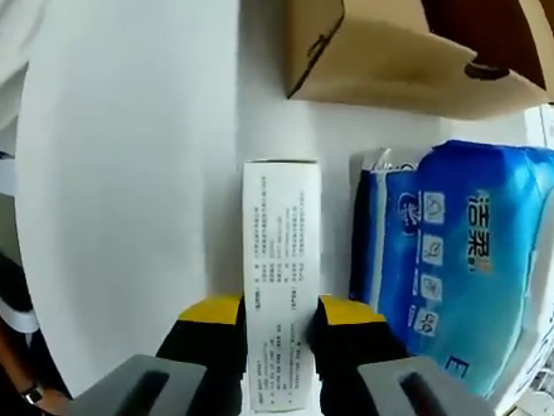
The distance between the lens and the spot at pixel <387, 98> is 14.3 cm.
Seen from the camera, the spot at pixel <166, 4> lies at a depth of 13.1 cm.
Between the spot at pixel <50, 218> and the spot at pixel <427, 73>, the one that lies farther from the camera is the spot at pixel <50, 218>.
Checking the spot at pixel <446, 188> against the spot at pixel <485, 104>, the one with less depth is the spot at pixel <446, 188>.
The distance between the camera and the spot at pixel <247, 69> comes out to 14.6 cm.
